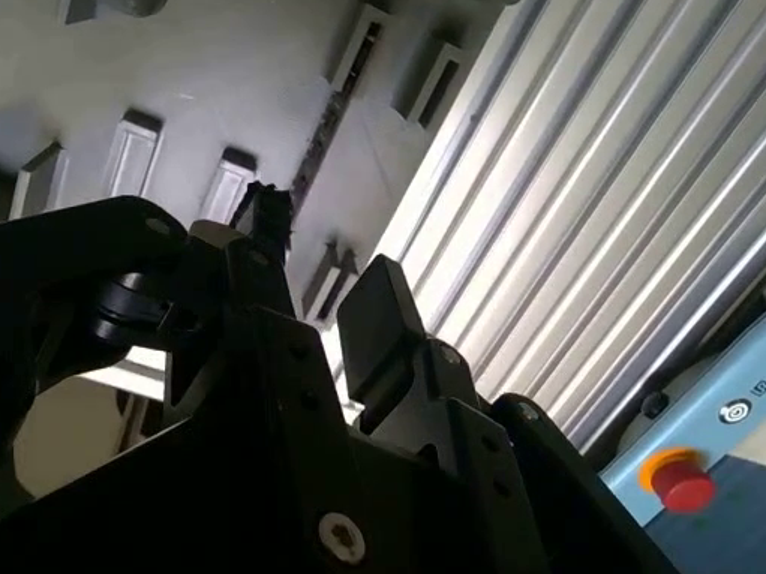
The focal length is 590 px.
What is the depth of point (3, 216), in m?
0.259
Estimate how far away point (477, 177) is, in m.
0.298
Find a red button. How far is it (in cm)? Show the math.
Location: (682, 484)
Edge pixels: (661, 501), (704, 472)
Apparent span = sqrt((704 - 661)**2 + (501 - 472)**2) = 52 px
Real span ~ 2.7 cm
Distance = focal length * real span / apparent span = 590 * 2.7 / 52 = 30.6 cm
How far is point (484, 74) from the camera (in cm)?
27.4
